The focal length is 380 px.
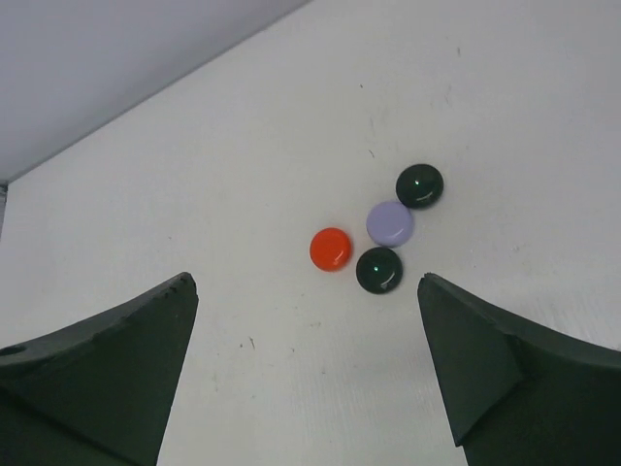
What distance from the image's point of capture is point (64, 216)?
70.2 centimetres

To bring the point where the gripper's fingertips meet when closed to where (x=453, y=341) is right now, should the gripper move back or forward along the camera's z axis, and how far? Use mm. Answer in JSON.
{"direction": "back", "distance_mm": 35}

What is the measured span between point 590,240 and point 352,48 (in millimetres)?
363

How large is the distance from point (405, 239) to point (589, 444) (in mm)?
330

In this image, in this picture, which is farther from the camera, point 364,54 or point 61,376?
point 364,54

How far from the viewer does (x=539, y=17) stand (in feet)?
1.31

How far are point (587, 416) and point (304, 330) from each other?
37.5 centimetres

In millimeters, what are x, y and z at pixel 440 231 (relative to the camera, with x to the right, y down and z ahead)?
(131, -4, 386)

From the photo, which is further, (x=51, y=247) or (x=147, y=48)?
(x=51, y=247)

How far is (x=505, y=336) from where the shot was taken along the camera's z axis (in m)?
0.09

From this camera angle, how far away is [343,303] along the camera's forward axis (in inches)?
16.19

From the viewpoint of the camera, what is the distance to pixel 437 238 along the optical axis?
386mm

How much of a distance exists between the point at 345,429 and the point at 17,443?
1.183 ft

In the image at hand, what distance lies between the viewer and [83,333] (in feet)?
0.28

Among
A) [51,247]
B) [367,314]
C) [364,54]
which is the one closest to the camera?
[367,314]

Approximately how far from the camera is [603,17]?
37.2cm

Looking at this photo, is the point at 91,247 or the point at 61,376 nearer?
the point at 61,376

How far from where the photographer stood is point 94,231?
2.123ft

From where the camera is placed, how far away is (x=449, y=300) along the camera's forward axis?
0.388ft

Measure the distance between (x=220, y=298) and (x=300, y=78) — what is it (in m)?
0.32

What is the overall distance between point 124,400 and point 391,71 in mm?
470

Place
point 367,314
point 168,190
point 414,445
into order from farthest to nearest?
1. point 168,190
2. point 367,314
3. point 414,445

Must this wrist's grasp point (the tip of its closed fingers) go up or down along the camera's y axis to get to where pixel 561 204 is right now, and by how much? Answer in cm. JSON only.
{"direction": "up", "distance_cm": 4.6}

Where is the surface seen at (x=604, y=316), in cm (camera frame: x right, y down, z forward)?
(24.0, 6.7, 30.8)

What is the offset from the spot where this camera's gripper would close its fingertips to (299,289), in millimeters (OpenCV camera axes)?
(-13, 45, 291)

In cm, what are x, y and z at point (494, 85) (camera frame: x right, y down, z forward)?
(19.6, -16.1, 40.2)

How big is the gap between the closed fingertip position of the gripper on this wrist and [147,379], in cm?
6.7
